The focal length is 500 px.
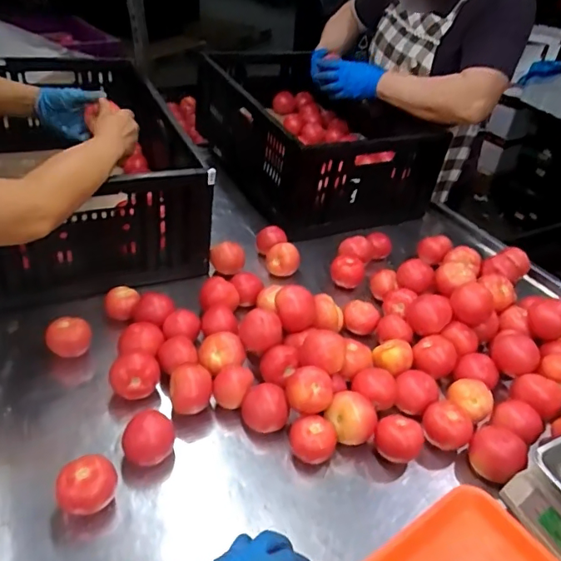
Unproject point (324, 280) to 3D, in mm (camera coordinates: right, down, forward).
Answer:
(86, 1, 992)

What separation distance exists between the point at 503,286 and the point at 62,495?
75.7 centimetres

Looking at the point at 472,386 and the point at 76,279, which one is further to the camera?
the point at 76,279

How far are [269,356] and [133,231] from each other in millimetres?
338

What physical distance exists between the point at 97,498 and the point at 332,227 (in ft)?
2.464

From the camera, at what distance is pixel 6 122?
1.198 meters

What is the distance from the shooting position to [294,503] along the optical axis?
618 millimetres

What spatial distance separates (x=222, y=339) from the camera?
750 mm

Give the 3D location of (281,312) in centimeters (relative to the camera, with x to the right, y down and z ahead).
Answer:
(0.2, 4.9, 77.8)

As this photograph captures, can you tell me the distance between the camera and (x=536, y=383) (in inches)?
29.59

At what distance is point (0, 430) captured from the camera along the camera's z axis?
657 mm

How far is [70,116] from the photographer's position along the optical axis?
0.909 meters

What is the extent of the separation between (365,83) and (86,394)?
944mm

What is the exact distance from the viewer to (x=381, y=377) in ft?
2.367

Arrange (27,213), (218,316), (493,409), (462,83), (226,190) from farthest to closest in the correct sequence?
(226,190) > (462,83) > (218,316) > (493,409) > (27,213)

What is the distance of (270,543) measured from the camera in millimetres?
500

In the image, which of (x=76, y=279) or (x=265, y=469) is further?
(x=76, y=279)

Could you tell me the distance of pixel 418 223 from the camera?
1232mm

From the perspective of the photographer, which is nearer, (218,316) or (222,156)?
(218,316)

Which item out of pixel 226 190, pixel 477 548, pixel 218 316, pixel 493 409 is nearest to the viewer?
pixel 477 548

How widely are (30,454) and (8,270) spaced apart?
322mm

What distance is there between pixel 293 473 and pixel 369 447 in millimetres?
114

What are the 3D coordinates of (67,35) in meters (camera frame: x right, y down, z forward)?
(-0.763, -0.876, 1.803)
